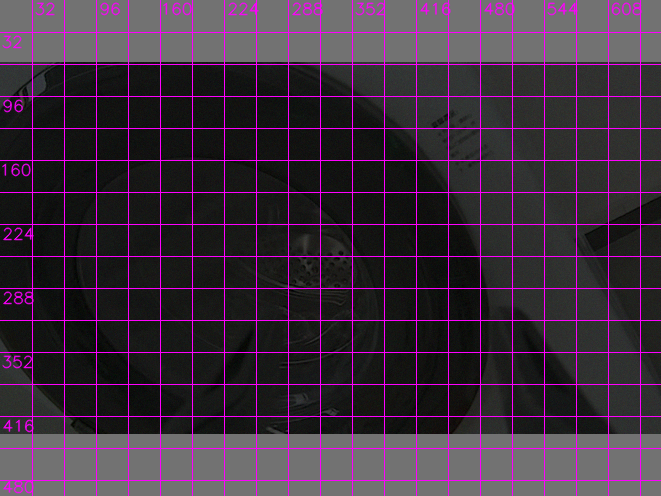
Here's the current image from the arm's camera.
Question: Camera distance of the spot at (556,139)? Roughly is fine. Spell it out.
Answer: ninety-seven centimetres

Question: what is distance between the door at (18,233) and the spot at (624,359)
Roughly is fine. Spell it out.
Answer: fifty-six centimetres

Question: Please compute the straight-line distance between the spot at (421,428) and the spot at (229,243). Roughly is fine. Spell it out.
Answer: twenty-six centimetres

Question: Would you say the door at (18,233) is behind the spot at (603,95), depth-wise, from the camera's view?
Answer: no

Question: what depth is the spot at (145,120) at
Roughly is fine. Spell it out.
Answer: forty-two centimetres

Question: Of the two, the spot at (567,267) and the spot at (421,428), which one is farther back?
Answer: the spot at (421,428)

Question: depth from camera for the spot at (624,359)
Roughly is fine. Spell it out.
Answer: forty-six centimetres

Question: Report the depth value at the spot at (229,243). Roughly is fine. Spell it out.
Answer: fifty-four centimetres

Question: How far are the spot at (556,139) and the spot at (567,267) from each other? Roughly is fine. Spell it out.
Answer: sixty-two centimetres

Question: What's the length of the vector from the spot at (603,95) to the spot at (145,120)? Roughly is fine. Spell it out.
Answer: eighty-one centimetres

